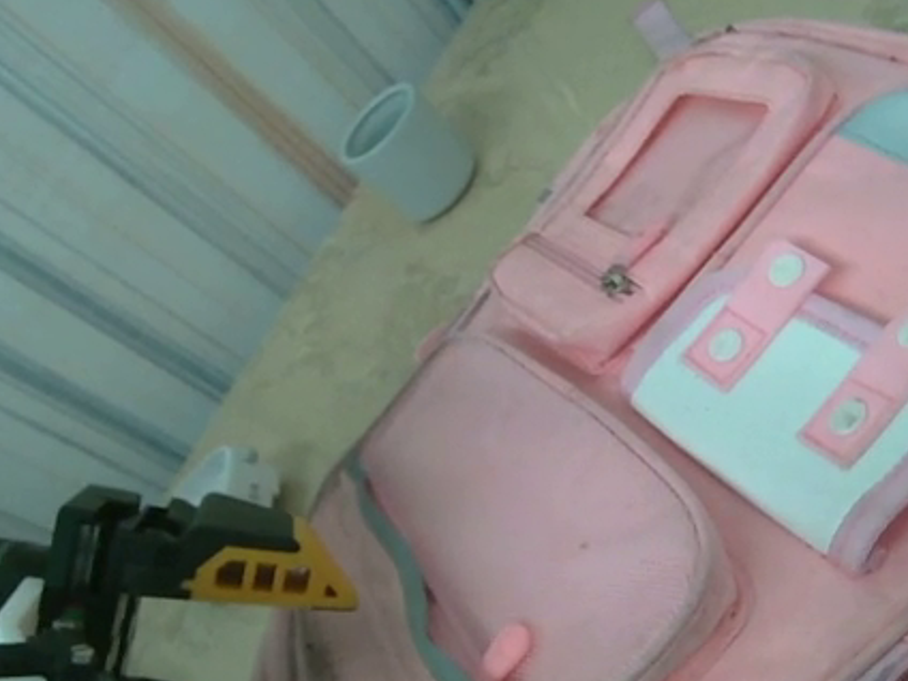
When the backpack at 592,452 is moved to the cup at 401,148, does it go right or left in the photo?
left
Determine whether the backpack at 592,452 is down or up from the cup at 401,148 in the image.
down
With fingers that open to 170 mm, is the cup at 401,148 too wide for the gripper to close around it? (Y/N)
N
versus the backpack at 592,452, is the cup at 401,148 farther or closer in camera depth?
farther
